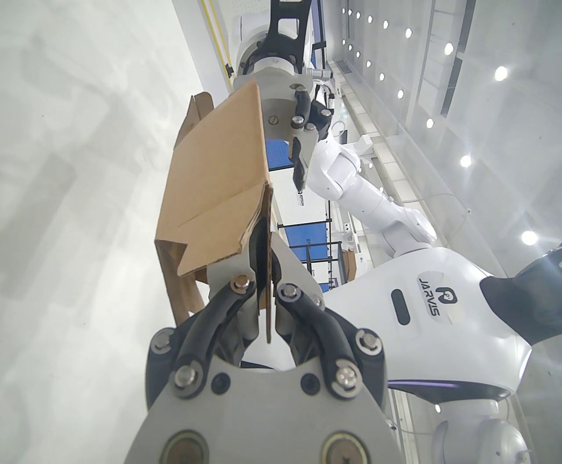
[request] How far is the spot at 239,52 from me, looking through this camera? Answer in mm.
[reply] It's roughly 217 millimeters from the lens.
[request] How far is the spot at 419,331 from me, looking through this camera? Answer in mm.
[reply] It's roughly 355 millimeters from the lens.
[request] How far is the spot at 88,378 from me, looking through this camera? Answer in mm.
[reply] It's roughly 199 millimeters from the lens.
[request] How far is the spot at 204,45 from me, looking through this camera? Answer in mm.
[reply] It's roughly 1976 millimeters from the lens.
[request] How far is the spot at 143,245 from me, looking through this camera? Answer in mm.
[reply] It's roughly 302 millimeters from the lens.
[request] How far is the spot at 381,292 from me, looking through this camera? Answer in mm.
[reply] It's roughly 434 millimeters from the lens.
